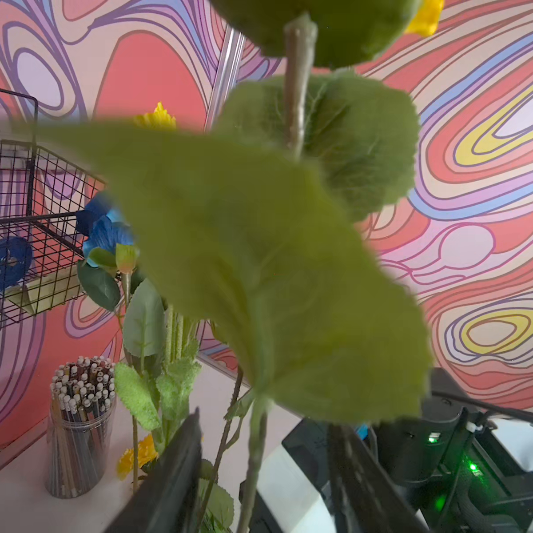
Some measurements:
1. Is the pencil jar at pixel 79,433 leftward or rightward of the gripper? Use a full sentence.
To bring the tool in line with the pencil jar at pixel 79,433, nudge it left.
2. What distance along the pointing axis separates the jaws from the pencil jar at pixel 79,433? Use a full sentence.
The approach-axis offset between the TCP and the pencil jar at pixel 79,433 is 20 centimeters.
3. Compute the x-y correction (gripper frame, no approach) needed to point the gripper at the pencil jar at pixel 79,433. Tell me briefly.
Move 25 centimeters to the left and 29 centimeters down.
